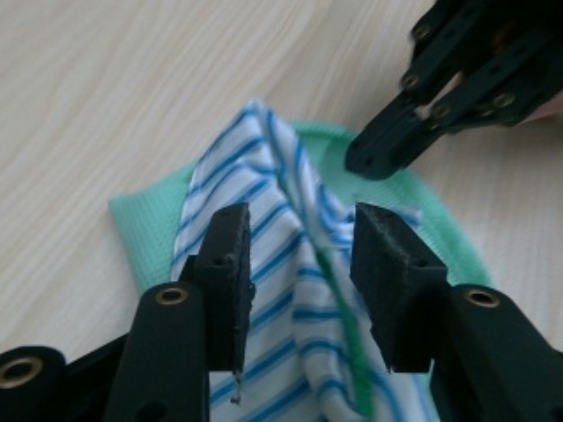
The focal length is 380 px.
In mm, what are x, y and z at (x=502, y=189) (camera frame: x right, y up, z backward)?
(126, 13, -222)

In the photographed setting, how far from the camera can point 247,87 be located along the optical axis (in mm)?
243

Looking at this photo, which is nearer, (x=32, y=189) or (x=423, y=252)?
(x=423, y=252)

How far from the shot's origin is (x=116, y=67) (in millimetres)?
240

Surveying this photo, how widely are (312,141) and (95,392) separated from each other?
18.0 centimetres

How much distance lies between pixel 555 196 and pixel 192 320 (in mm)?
237

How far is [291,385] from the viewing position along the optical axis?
0.146 m

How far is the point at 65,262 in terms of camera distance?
0.580ft

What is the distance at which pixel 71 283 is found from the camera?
0.172 metres

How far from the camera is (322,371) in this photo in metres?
0.142

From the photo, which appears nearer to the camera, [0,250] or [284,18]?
[0,250]

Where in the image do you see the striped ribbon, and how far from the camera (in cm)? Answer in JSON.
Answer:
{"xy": [284, 255], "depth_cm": 15.2}

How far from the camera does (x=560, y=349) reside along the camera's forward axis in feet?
0.594

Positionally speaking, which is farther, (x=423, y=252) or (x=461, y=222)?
(x=461, y=222)

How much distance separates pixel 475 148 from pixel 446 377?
201mm

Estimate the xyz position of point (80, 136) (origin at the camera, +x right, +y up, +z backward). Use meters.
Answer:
(-0.114, 0.042, -0.212)

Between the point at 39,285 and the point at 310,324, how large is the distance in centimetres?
12.5

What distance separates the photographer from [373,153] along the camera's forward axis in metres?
0.178
